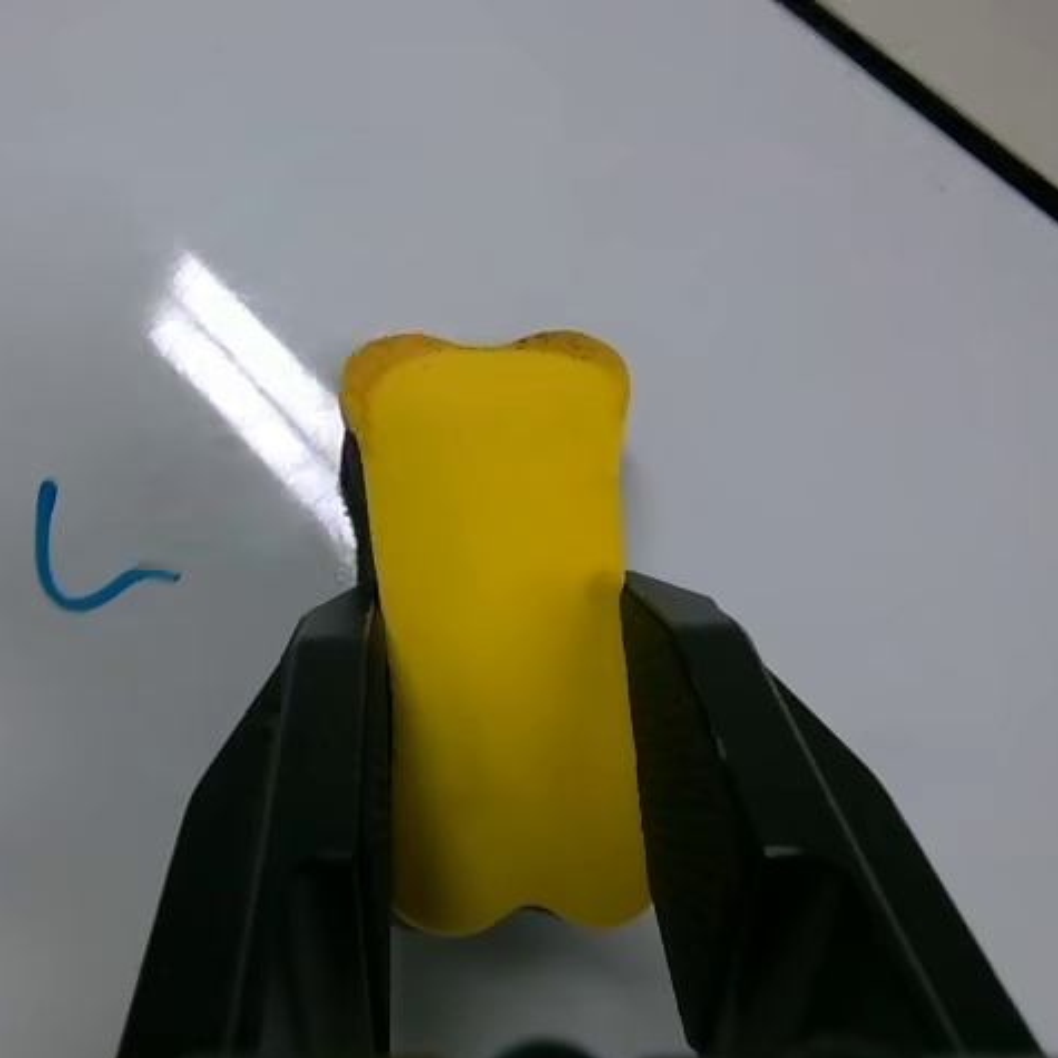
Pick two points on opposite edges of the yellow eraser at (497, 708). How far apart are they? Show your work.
True size ≈ 6.4 cm
Endpoints: (483, 348), (506, 913)
Size in pixels = sqrt((506 - 483)^2 + (913 - 348)^2) = 565 px
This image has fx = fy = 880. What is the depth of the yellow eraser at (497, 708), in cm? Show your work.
Depth = focal length * true size / size in pixels = 880 * 6.4 / 565 = 10.0 cm
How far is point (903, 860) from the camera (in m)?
0.062
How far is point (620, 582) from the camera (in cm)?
9.9
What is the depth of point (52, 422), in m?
0.127
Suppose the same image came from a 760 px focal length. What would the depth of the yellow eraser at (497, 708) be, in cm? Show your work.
Depth = focal length * true size / size in pixels = 760 * 6.4 / 565 = 8.6 cm
